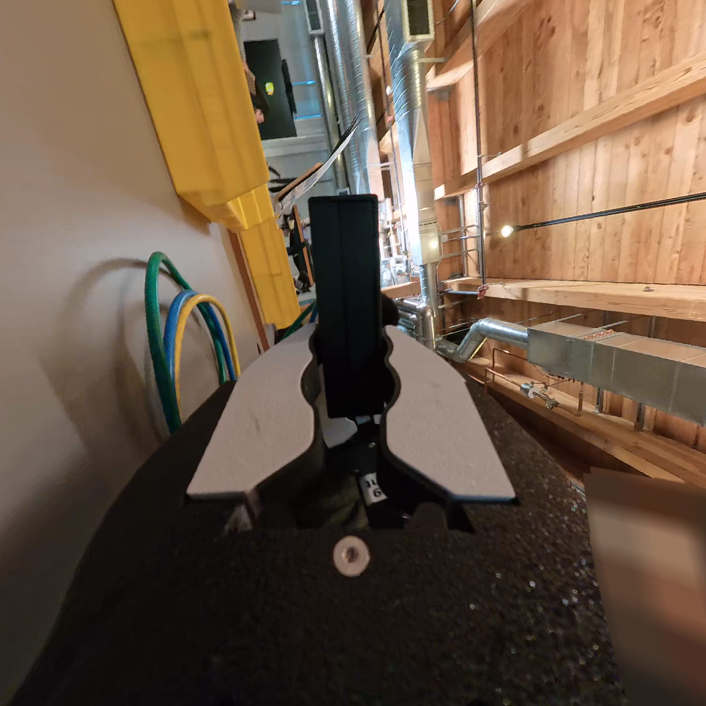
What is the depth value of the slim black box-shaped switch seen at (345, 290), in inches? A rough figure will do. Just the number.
4
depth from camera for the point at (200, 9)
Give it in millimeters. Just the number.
287
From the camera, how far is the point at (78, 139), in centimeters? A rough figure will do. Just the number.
16
